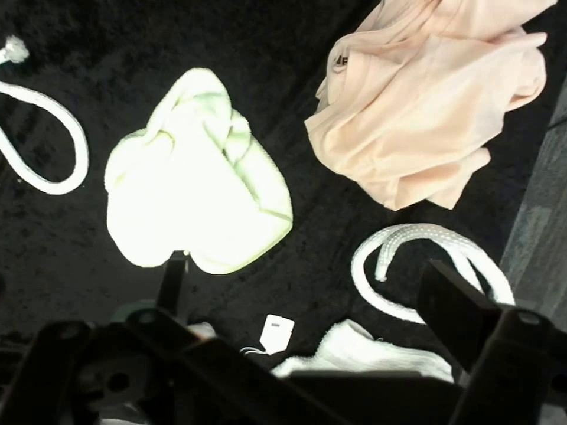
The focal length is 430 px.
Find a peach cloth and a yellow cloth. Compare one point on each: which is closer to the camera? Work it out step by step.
Peach cloth: pixel (427, 112), depth ~ 35.5 cm
Yellow cloth: pixel (197, 183), depth ~ 42.0 cm
Comparison: 35.5 < 42.0
Closer: peach cloth
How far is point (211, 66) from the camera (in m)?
0.432
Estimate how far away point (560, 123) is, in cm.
123.8
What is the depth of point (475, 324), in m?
0.126
